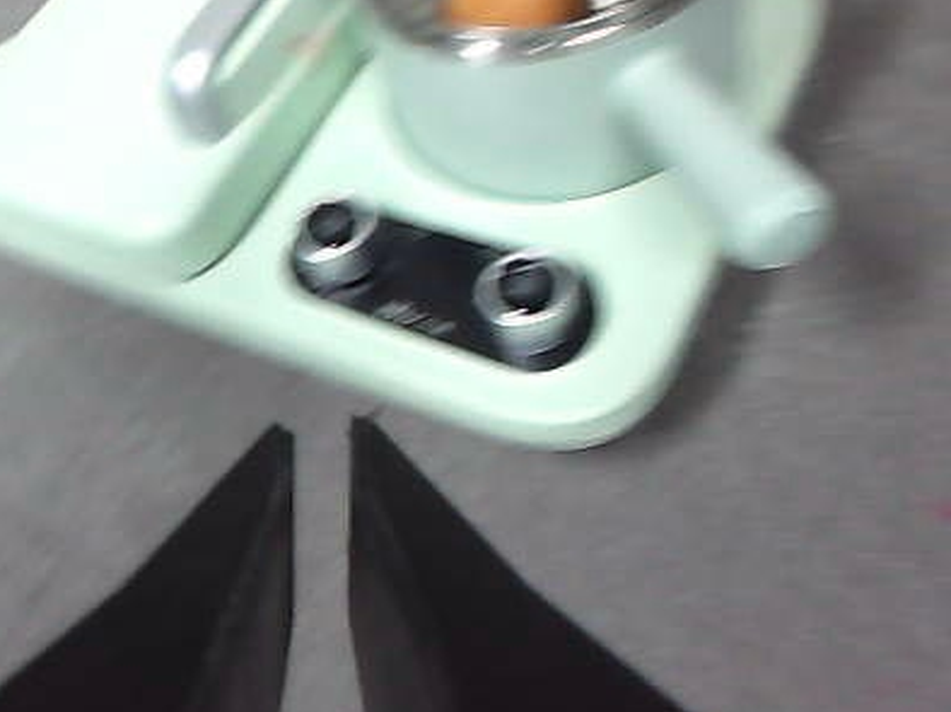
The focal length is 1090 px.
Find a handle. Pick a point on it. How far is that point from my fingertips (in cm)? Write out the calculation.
Where the fingertips would meet: at (324, 460), depth ≈ 12.3 cm
Handle: at (771, 213), depth ≈ 33.1 cm
Forward = object depth - fingertip depth = 33.1 - 12.3 = 20.8 cm
Right of the fingertips ≈ 13.7 cm
Down from the fingertips ≈ -2.5 cm
Straight-line distance = sqrt(forward^2 + right^2 + down^2) = sqrt(20.8^2 + 13.7^2 + (-2.5)^2) = 25.0 cm
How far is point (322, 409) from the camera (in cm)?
47.0
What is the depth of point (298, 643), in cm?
41.0
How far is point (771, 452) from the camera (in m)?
0.41
